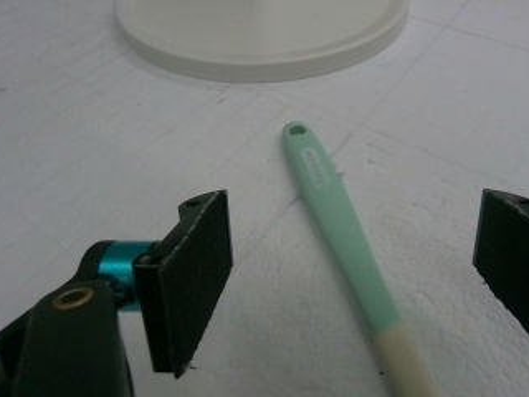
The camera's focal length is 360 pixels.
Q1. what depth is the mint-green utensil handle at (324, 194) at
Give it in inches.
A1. 6.0 inches

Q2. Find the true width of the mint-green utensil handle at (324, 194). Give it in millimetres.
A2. 14 millimetres

